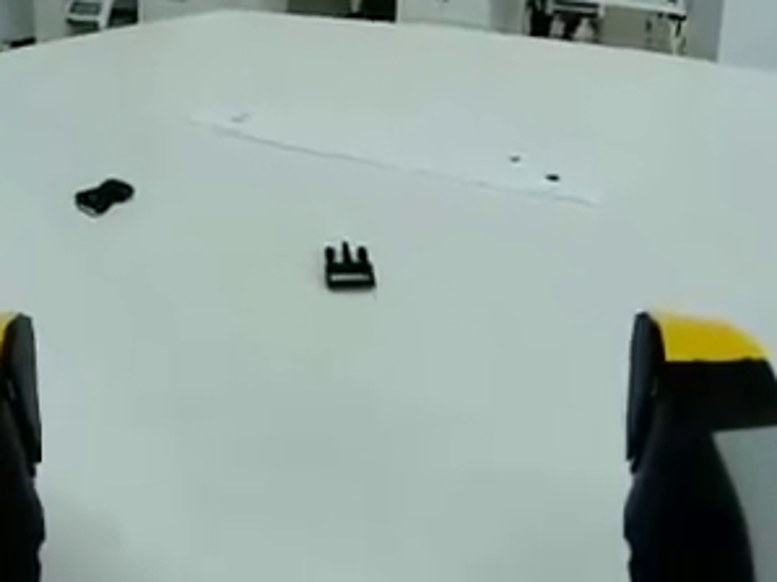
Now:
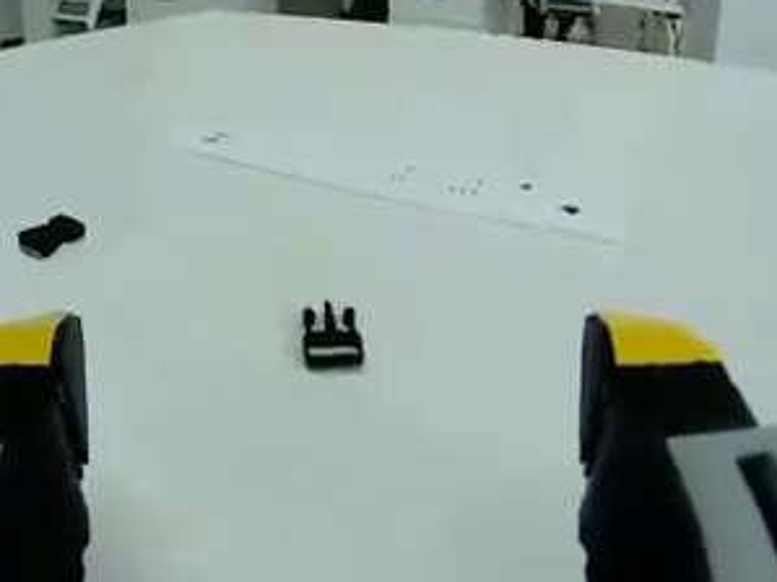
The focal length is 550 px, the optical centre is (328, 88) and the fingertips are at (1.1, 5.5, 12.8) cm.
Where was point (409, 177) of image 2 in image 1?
[418, 155]
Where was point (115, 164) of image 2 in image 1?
[144, 142]
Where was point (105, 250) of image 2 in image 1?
[146, 214]
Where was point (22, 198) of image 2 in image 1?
[60, 169]
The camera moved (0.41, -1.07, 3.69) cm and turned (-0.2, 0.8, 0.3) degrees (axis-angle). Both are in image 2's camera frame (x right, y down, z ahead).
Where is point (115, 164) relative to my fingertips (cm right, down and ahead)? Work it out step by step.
In image 1: (144, 142)
Lens distortion: too large to triangulate
Estimated depth ~ 31.4 cm
Right of the camera ~ -12.9 cm
Down from the camera ~ 4.6 cm
From the fingertips = (right, down, depth) - fingertips = (-12.9, 4.6, 31.4) - (1.1, 5.5, 12.8) = (-14.0, -0.9, 18.6) cm
Between the fingers? no
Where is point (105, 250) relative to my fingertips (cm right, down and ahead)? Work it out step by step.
In image 1: (146, 214)
Lens distortion: too large to triangulate
Estimated depth ~ 22.2 cm
Right of the camera ~ -9.9 cm
Down from the camera ~ 7.2 cm
From the fingertips = (right, down, depth) - fingertips = (-9.9, 7.2, 22.2) - (1.1, 5.5, 12.8) = (-11.0, 1.7, 9.4) cm
Between the fingers? no
